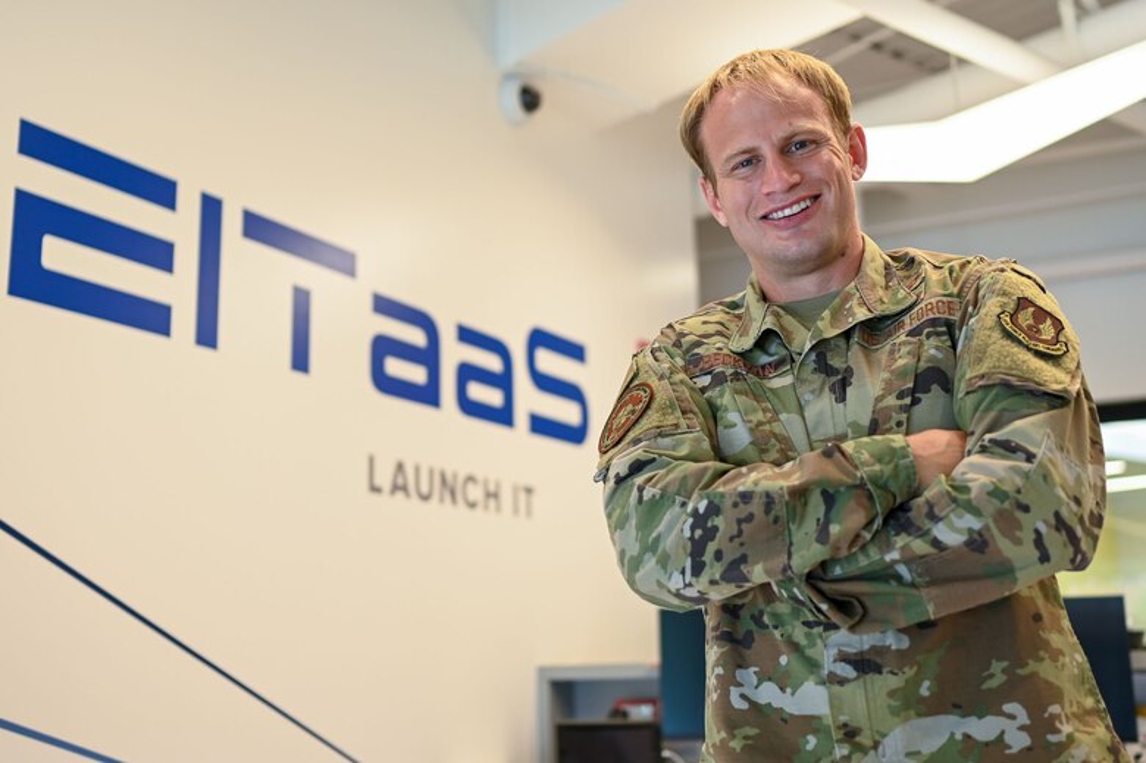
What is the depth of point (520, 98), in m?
5.016
